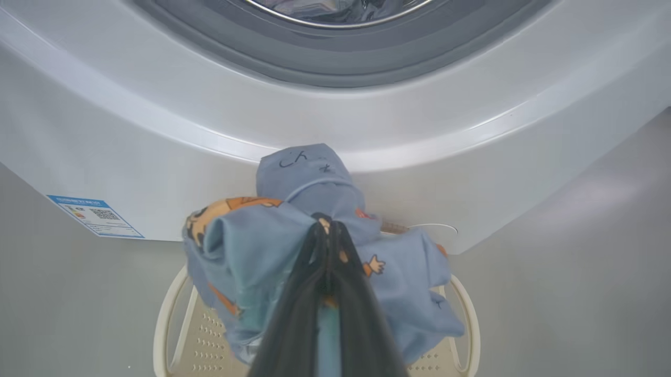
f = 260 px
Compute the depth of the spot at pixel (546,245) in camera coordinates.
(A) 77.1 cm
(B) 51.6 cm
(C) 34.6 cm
(B) 51.6 cm
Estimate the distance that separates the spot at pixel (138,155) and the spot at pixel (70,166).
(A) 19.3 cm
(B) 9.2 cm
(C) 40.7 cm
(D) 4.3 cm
(B) 9.2 cm
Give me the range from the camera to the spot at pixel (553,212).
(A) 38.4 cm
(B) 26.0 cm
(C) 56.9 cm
(C) 56.9 cm
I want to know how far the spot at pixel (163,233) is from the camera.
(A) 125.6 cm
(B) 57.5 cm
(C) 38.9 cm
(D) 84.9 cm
(C) 38.9 cm
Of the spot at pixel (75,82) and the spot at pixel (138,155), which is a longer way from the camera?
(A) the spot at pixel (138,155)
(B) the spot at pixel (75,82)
(A) the spot at pixel (138,155)
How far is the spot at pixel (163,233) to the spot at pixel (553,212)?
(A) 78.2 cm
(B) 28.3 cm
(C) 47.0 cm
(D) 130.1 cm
(A) 78.2 cm
